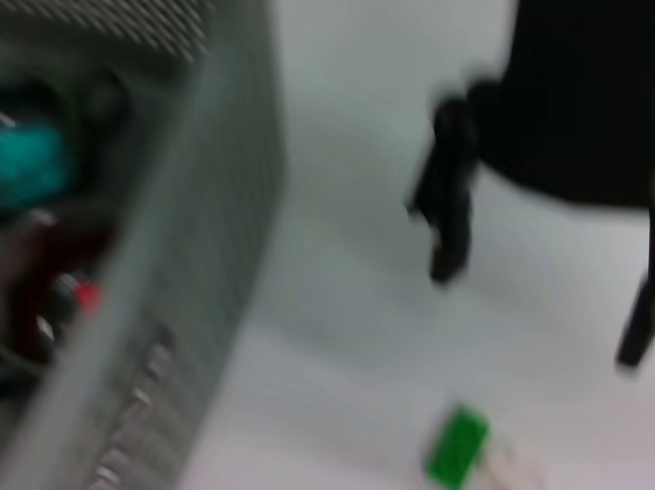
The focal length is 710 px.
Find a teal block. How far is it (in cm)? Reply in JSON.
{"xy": [20, 158], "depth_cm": 35.5}
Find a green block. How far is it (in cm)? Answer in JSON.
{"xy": [456, 446], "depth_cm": 30.7}
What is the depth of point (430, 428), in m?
0.316
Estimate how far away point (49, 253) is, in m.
0.326
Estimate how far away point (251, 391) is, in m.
0.325
